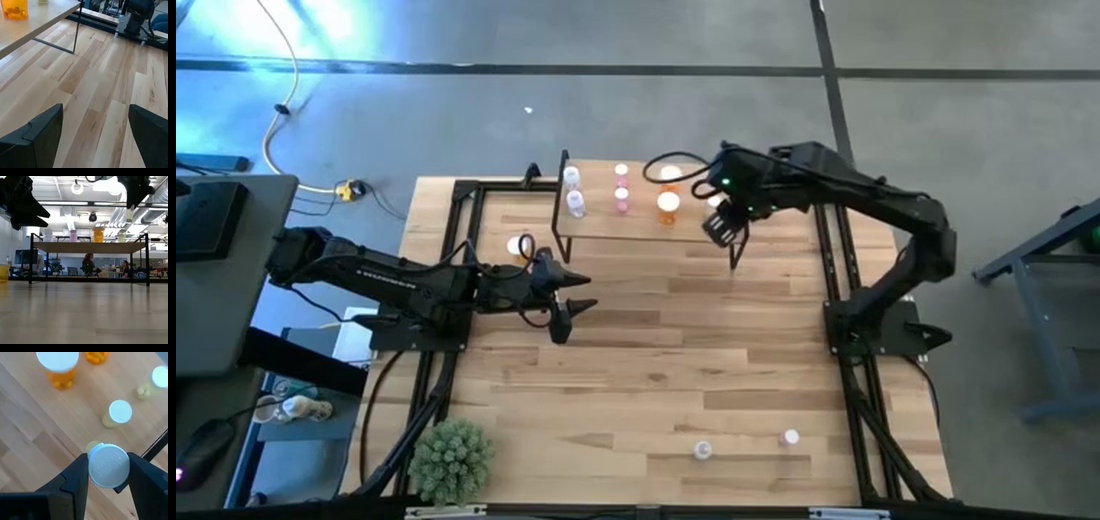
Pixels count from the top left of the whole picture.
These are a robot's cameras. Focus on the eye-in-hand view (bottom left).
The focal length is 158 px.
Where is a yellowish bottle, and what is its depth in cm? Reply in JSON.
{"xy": [108, 465], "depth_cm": 9.5}
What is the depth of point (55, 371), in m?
0.169
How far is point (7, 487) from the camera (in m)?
0.343
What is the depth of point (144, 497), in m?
0.074
